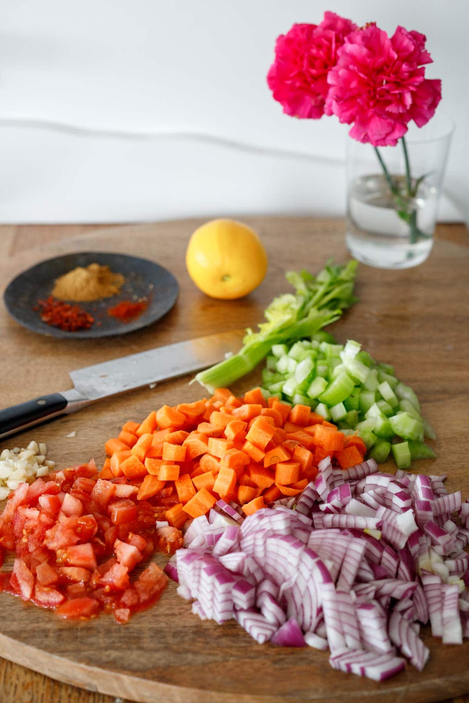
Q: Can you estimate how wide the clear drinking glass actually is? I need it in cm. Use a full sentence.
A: The clear drinking glass measures 7.3 centimetres across.
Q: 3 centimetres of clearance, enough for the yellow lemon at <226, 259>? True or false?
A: False
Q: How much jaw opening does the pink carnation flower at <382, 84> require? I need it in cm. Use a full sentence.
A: The width across the pink carnation flower at <382, 84> works out to 8.0 centimetres.
